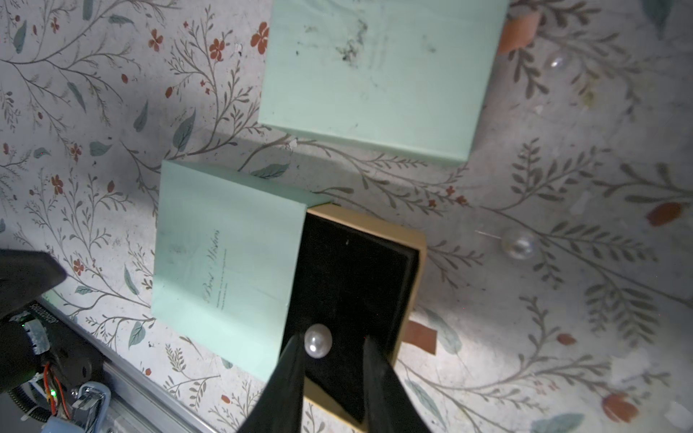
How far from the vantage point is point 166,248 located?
0.466 feet

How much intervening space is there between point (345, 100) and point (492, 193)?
0.261 feet

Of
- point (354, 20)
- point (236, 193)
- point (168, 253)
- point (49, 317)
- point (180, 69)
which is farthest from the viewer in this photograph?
point (49, 317)

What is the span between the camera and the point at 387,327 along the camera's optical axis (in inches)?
4.01

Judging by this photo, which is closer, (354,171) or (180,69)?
(354,171)

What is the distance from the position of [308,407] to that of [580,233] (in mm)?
177

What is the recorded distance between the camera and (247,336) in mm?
128

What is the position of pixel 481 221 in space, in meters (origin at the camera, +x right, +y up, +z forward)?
(0.070, -0.004, 0.117)

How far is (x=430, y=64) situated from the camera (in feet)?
0.28

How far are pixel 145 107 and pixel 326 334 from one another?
0.668ft

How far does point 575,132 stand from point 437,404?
0.460 ft

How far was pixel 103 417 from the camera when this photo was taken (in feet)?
0.79

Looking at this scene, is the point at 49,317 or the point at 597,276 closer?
the point at 597,276

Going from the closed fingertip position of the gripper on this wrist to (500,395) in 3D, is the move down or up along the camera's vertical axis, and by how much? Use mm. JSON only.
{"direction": "down", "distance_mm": 35}

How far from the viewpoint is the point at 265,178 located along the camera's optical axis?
6.15 inches

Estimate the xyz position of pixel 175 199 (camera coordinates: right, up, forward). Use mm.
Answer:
(-90, 7, 136)

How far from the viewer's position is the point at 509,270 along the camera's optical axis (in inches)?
4.53

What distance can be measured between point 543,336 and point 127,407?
347mm

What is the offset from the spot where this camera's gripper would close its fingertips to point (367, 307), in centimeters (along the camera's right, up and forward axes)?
(1.3, 1.3, 0.9)

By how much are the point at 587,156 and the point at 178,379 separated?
0.30m

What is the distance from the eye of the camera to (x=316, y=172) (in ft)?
0.47

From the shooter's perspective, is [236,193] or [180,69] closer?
[236,193]

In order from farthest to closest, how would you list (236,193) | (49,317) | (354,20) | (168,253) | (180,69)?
(49,317) → (180,69) → (168,253) → (236,193) → (354,20)

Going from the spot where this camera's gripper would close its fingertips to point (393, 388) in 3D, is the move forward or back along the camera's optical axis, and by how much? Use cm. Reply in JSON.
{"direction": "back", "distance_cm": 2.5}

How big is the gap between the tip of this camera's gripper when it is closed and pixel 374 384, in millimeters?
23

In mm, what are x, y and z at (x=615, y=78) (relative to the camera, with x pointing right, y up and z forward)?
(112, 49, 96)

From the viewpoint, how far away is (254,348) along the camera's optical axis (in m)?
0.13
